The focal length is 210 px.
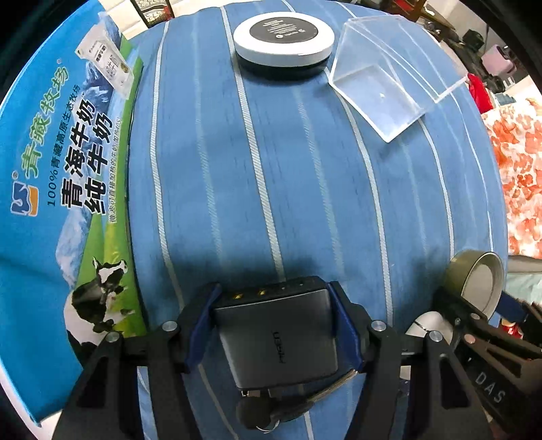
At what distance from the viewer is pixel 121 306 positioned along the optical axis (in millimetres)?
97

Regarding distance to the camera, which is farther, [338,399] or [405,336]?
[338,399]

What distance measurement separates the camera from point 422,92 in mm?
115

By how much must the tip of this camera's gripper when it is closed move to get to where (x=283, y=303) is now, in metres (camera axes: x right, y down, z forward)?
(0.005, -0.003, -0.044)

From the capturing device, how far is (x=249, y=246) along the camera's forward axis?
11.8cm

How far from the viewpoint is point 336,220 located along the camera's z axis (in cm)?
11.7

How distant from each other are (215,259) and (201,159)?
0.063 m

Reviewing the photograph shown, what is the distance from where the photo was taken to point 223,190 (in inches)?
4.68

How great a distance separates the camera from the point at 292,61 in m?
0.096

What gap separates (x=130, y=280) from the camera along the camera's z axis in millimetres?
110

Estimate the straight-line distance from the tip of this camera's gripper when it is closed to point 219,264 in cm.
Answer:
3.7

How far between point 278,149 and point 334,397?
0.181 metres

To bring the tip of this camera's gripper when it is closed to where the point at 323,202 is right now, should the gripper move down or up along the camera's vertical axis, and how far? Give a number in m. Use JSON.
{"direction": "up", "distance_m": 0.051}

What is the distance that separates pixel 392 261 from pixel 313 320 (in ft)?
0.222

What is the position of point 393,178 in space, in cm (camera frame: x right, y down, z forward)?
(7.9, -3.4, 11.6)

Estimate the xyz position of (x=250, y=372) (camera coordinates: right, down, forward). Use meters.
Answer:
(-0.011, 0.067, 0.081)

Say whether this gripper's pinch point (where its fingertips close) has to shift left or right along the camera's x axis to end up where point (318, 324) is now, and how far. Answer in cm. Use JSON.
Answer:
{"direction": "right", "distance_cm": 2.1}

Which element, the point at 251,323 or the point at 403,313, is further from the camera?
the point at 403,313

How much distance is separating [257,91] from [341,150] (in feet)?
0.231

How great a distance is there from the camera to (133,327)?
10.2 cm

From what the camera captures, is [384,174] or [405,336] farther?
[384,174]

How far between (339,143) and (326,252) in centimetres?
6.8

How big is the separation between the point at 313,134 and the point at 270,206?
53mm

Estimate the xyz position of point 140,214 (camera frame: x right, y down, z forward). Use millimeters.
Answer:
(-90, -11, 121)

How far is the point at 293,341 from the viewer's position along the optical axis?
0.084m
